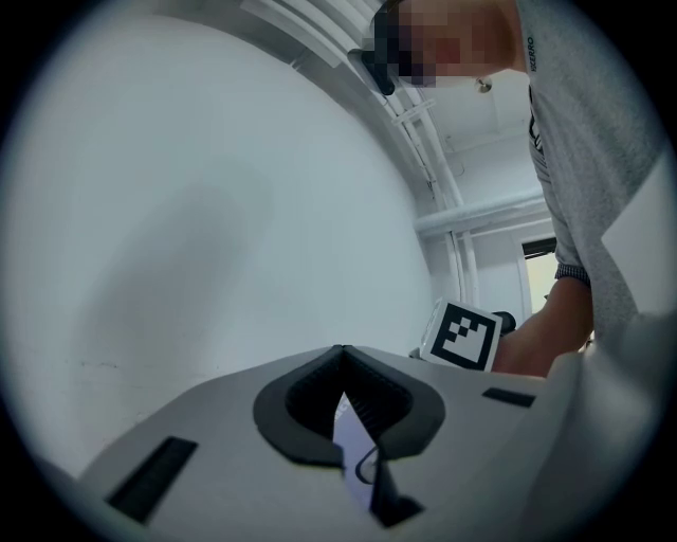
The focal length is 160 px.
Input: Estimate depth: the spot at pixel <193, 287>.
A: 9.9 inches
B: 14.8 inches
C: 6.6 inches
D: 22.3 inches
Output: A: 9.9 inches
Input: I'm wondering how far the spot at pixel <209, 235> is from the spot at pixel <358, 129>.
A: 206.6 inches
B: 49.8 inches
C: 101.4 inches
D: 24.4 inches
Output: B: 49.8 inches
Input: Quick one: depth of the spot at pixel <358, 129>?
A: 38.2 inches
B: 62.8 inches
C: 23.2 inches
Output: A: 38.2 inches
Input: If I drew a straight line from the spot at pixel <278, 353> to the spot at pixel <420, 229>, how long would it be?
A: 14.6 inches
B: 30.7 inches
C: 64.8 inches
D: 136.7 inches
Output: C: 64.8 inches
